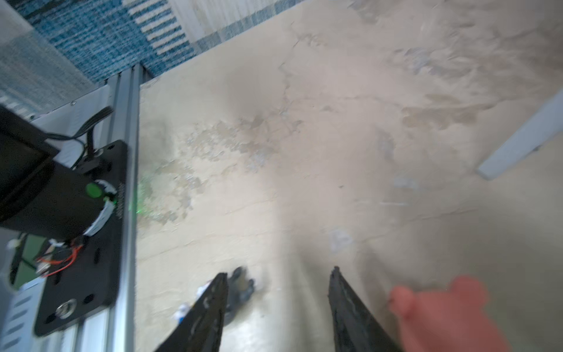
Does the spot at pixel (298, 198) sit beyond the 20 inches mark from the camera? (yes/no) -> no
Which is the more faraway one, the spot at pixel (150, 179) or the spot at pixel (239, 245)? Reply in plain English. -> The spot at pixel (150, 179), by depth.
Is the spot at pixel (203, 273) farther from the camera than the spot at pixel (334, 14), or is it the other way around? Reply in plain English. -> My answer is the spot at pixel (334, 14).
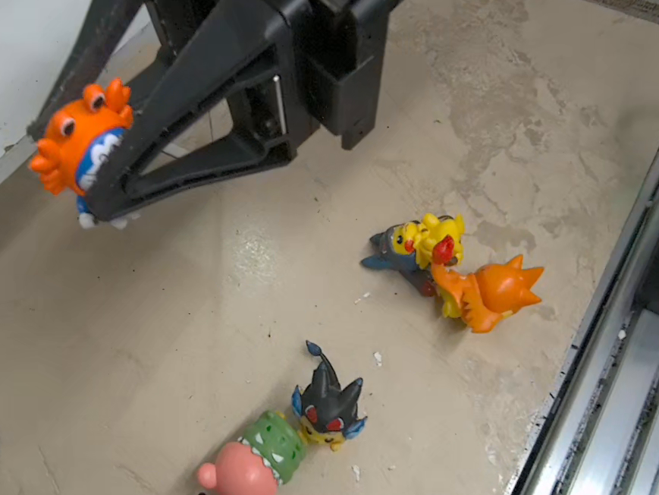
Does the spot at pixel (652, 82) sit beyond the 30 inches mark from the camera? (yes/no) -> no
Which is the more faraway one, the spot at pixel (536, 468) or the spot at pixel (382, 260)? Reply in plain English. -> The spot at pixel (382, 260), by depth.
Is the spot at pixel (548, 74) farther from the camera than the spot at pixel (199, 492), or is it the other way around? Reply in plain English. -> My answer is the spot at pixel (548, 74).
